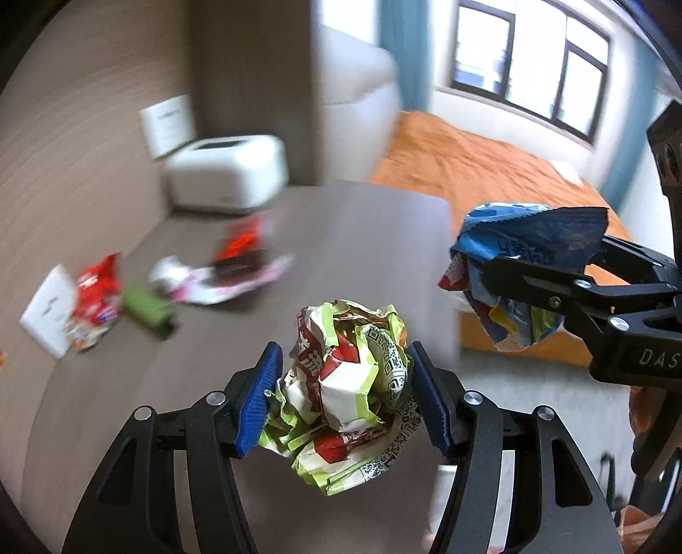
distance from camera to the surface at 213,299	24.2cm.
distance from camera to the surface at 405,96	168.8cm.
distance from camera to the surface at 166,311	20.8cm.
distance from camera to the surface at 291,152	36.6cm.
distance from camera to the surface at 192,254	29.9cm.
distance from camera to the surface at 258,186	32.3cm.
